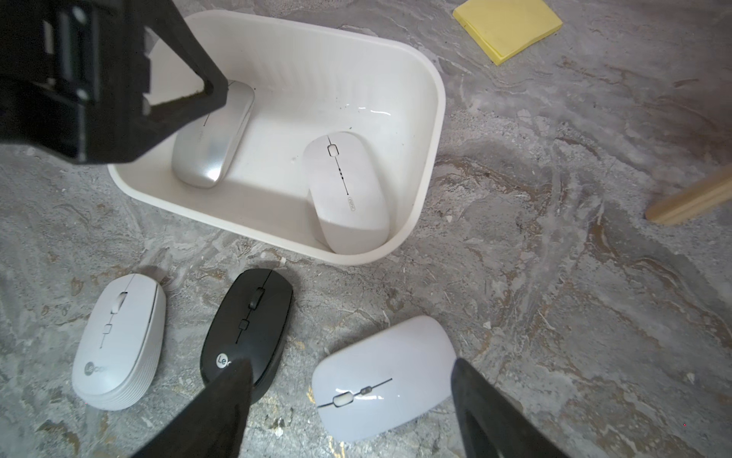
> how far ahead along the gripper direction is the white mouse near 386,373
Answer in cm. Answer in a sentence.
Only counting the approach direction, the white mouse near 386,373 is forward of the fingertip plane by 5.9 cm.
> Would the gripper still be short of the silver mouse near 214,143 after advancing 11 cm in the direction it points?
Yes
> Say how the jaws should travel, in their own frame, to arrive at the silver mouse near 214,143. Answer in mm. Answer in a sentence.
In gripper coordinates, the offset from the fingertips to the silver mouse near 214,143 is 133 mm left, 44 mm up and 189 mm forward.
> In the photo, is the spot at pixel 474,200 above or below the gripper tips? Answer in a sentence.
In the photo, the spot at pixel 474,200 is above the gripper tips.
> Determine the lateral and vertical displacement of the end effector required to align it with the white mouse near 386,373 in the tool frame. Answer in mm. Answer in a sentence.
The sideways and vertical offset from the gripper's axis to the white mouse near 386,373 is 25 mm right and 84 mm down.
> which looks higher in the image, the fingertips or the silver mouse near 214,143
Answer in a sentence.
In the image, the silver mouse near 214,143 appears higher than the fingertips.
